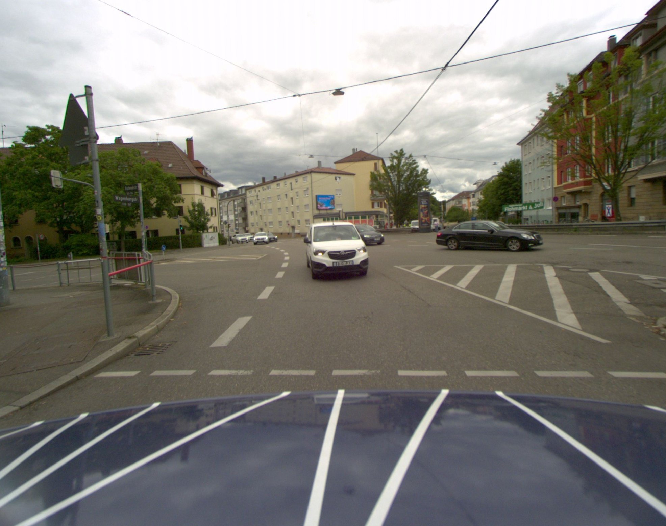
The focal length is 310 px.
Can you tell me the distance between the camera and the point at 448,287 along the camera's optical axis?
8.11 m

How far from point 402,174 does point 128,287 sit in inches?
1300

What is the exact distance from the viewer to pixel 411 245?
20.9 meters

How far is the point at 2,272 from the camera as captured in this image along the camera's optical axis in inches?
319

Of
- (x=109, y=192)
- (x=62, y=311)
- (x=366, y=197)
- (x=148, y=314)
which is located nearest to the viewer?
(x=148, y=314)

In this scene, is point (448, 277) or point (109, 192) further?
point (109, 192)

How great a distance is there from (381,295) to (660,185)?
2876 centimetres

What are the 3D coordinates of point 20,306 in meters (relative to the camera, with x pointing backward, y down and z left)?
(-9.12, 1.18, 8.83)

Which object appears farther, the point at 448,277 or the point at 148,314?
the point at 448,277

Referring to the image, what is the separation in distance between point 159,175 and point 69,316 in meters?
29.8

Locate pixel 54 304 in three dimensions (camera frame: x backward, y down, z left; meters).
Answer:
(-8.80, 1.11, 7.61)

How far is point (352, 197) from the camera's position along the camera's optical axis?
2507 inches

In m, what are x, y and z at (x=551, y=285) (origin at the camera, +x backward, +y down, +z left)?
(-7.60, 0.54, -5.48)

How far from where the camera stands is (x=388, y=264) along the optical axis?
13076mm

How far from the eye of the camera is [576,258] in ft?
37.2

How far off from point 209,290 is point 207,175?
133 feet

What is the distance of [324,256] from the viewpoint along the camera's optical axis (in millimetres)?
9203

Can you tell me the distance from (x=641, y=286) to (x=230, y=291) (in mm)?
10433

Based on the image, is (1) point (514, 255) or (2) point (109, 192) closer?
(1) point (514, 255)

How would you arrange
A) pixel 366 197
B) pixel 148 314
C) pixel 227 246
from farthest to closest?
pixel 366 197 → pixel 227 246 → pixel 148 314

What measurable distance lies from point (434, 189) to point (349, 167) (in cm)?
2946

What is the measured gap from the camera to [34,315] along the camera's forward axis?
763 centimetres

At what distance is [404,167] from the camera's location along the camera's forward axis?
127 ft
